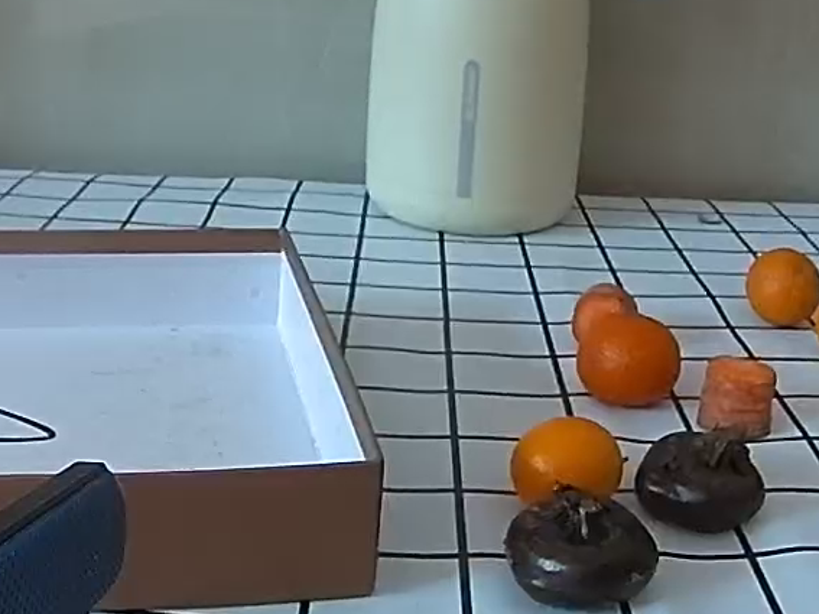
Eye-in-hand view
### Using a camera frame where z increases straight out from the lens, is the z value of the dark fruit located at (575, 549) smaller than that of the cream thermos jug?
Yes

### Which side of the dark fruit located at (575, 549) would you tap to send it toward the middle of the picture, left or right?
Right

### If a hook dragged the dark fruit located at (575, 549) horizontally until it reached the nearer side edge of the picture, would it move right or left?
Right

